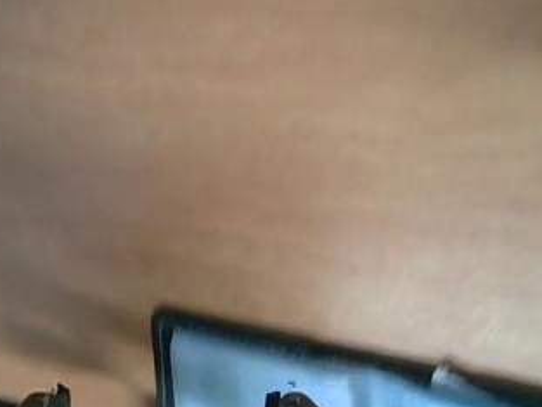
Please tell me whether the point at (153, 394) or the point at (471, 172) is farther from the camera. The point at (153, 394).
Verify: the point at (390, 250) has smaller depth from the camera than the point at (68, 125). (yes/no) Yes.
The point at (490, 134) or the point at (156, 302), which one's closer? The point at (490, 134).
